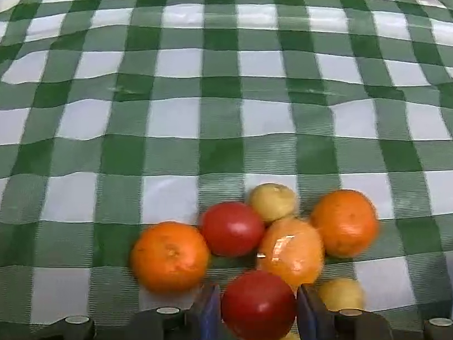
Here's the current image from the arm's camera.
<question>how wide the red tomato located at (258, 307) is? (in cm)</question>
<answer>2.6 cm.</answer>
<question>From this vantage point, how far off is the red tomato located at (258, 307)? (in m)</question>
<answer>0.136 m.</answer>
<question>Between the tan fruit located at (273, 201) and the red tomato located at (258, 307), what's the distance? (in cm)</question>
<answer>9.5 cm.</answer>
